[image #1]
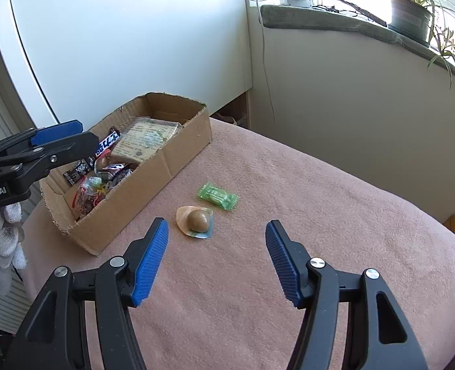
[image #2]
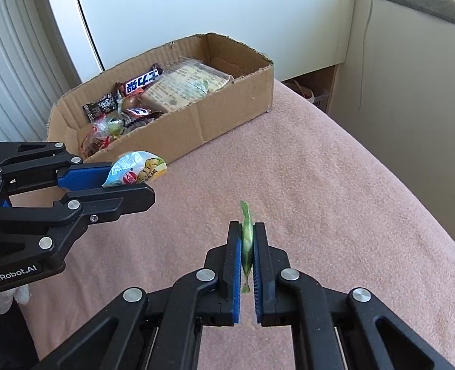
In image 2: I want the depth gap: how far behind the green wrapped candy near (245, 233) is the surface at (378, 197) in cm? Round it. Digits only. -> 7
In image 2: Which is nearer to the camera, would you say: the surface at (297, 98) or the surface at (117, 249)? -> surface at (117, 249)
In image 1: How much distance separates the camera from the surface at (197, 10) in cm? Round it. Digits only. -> 36
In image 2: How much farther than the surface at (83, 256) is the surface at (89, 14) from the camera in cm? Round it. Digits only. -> 4
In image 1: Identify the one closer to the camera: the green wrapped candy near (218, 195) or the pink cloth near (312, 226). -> pink cloth
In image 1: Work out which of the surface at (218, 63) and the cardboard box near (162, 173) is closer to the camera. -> cardboard box near (162, 173)
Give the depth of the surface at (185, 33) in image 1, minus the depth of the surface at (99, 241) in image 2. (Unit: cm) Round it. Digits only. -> 19
